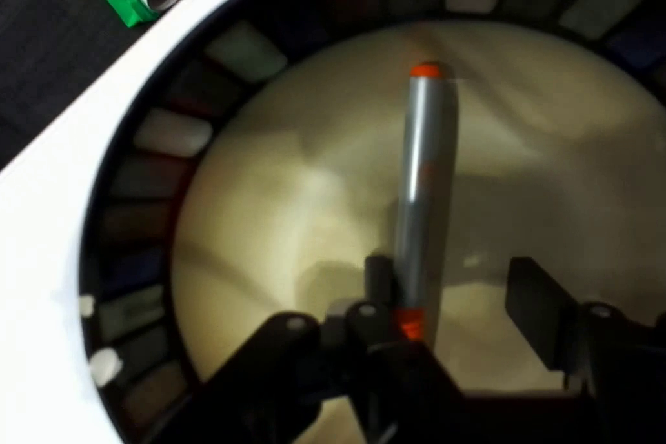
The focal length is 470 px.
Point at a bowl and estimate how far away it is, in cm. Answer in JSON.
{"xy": [253, 200], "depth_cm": 16.3}
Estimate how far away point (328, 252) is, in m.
0.17
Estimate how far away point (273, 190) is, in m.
0.16
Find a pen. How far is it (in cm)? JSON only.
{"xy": [421, 142], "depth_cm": 14.9}
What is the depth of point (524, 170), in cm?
16.1
